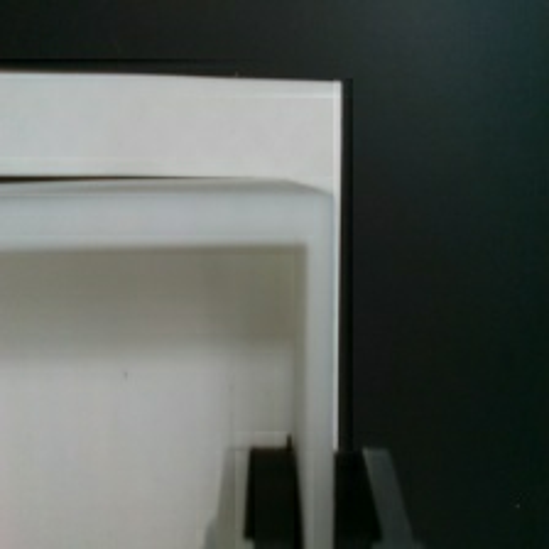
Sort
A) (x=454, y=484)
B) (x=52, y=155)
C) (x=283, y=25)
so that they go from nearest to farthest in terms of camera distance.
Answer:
(x=52, y=155) → (x=283, y=25) → (x=454, y=484)

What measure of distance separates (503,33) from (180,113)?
14.5 centimetres

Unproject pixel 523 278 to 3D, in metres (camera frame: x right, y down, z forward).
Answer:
(0.117, 0.002, 0.185)

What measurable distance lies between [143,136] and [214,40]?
4.4cm

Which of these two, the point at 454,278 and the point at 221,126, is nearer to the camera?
the point at 221,126

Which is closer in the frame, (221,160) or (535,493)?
(221,160)

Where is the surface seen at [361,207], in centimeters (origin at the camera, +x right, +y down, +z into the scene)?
(3.8, -1.6, 17.7)

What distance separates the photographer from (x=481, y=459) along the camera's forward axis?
191 millimetres

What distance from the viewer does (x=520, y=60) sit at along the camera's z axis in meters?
0.18

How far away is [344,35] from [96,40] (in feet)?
0.35

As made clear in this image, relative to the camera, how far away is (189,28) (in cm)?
16.7

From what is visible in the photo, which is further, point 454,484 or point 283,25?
point 454,484

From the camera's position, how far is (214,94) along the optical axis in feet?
0.47

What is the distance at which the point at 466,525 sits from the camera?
0.19m

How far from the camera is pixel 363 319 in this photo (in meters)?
0.18

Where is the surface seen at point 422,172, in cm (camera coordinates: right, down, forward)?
(6.6, -2.5, 17.8)

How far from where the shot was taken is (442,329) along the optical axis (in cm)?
18.4

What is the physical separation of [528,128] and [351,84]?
8.4 cm

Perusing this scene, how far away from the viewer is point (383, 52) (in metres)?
0.17

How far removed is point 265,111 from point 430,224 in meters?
0.09

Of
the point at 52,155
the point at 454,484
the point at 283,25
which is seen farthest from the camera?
the point at 454,484

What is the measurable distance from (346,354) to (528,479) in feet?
0.33

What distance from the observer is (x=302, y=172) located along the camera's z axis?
0.15 m
